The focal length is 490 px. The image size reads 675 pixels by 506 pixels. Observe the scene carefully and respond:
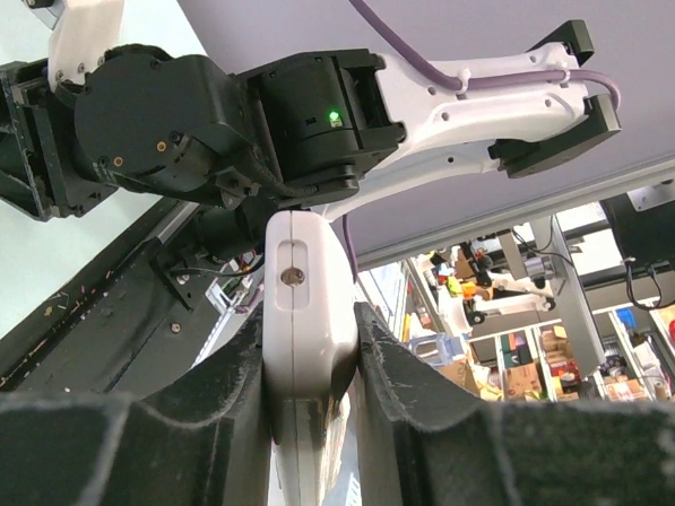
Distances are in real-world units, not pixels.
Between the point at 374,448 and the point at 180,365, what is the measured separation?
0.433m

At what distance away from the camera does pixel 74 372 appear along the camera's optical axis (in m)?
0.376

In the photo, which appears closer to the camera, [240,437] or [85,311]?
[240,437]

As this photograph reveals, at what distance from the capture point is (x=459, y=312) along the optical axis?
1.444m

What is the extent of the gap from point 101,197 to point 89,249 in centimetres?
11.2

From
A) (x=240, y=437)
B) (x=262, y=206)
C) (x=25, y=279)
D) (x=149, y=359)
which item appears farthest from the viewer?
(x=262, y=206)

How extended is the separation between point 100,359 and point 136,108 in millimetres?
263

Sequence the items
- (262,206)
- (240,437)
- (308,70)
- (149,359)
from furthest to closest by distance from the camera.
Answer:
(262,206), (149,359), (308,70), (240,437)

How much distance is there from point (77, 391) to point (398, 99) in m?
0.324

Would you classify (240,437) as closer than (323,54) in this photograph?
Yes

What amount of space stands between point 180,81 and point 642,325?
5.020 metres

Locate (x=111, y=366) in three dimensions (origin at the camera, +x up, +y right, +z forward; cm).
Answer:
(-9.7, -19.3, 40.8)

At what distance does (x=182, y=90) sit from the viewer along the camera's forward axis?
214 mm

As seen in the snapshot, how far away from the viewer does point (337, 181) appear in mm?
288

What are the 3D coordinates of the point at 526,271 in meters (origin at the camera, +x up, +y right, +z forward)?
(-0.039, 0.391, 1.018)

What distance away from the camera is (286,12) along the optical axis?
696 millimetres

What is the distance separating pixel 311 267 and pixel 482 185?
0.747 m

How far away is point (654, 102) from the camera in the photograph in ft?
2.272

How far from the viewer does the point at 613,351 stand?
14.044ft

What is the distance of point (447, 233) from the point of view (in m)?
0.843

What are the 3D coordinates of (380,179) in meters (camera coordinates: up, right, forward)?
(0.071, 0.041, 0.470)

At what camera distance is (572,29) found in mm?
370

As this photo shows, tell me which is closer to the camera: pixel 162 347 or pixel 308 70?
pixel 308 70
